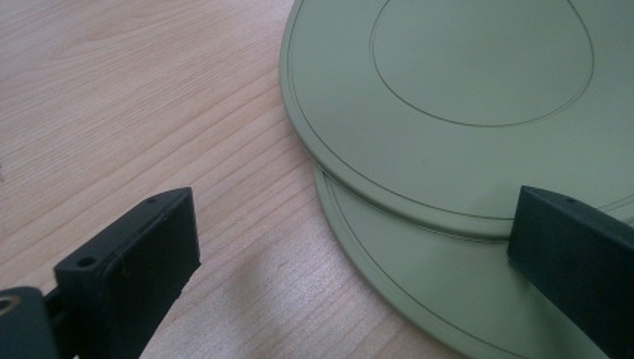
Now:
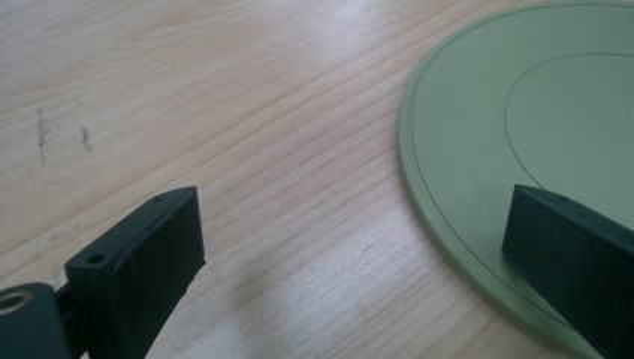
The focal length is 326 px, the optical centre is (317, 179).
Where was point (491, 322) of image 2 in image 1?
[400, 328]
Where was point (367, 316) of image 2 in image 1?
[280, 332]
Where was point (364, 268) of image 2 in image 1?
[279, 283]
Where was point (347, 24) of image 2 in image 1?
[272, 30]
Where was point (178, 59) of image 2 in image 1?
[100, 76]
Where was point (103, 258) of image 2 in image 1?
on the gripper
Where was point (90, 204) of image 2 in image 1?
[2, 238]
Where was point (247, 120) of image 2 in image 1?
[168, 137]
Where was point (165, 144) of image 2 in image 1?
[84, 168]
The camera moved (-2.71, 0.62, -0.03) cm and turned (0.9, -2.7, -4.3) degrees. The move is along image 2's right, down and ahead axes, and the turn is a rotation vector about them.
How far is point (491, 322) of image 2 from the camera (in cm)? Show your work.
In image 1: (400, 328)
Lens distortion: small
With the camera's turn undone = (400, 328) rotated by (-0.9, 2.7, 4.3) degrees = (405, 343)
Shift in x = 405 − 491 = -86 px
Pixels from centre = 405 − 317 = 88 px
Depth = (focal length × move right − pixels from centre × move ahead) ÷ shift = (326 × (-2.71) − 88 × (-0.03)) ÷ (-86) = (-883.46 − (-2.64)) ÷ (-86) = -880.82 ÷ (-86) = 10.2 cm
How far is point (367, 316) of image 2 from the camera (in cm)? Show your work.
In image 1: (280, 332)
Lens distortion: small
With the camera's turn undone = (280, 332) rotated by (-0.9, 2.7, 4.3) degrees = (284, 335)
Shift in x = 284 − 367 = -83 px
Pixels from centre = 284 − 317 = -33 px
Depth = (focal length × move right − pixels from centre × move ahead) ÷ shift = (326 × (-2.71) − (-33) × (-0.03)) ÷ (-83) = (-883.46 − 0.99) ÷ (-83) = -884.45 ÷ (-83) = 10.7 cm
